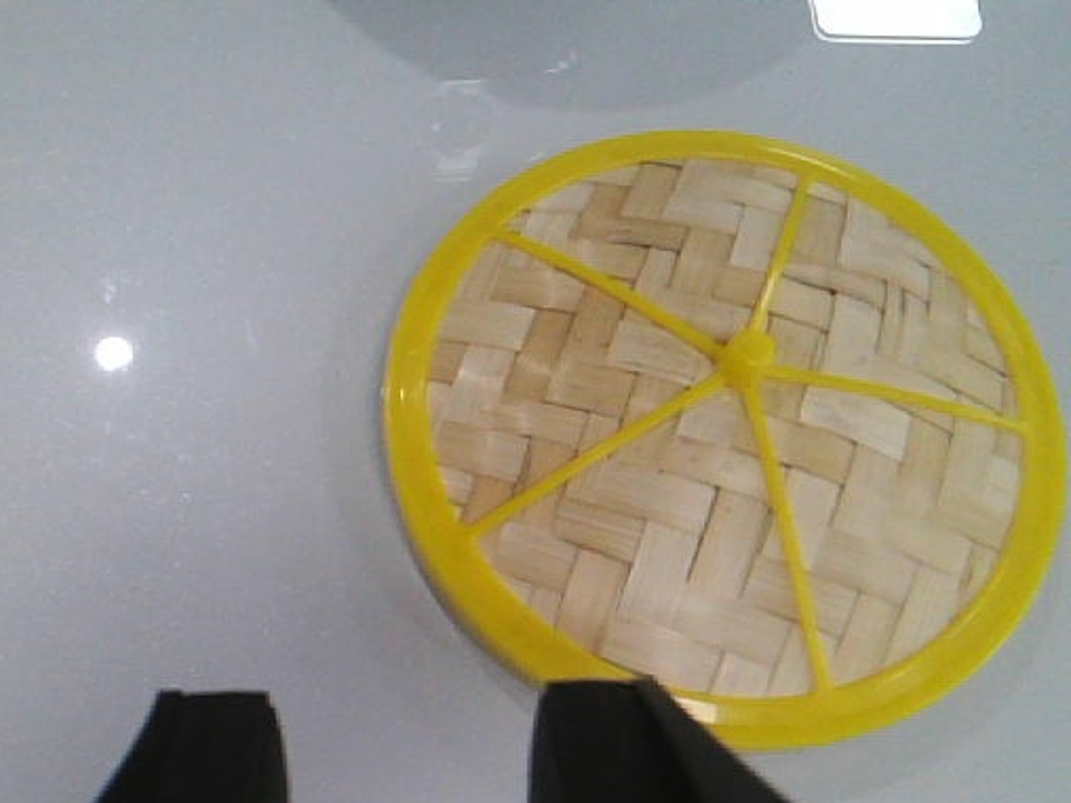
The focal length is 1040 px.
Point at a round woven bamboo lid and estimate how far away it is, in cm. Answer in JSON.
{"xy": [726, 426], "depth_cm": 31.8}
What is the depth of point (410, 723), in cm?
32.2
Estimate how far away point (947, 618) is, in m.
0.314
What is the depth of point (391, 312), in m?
0.379
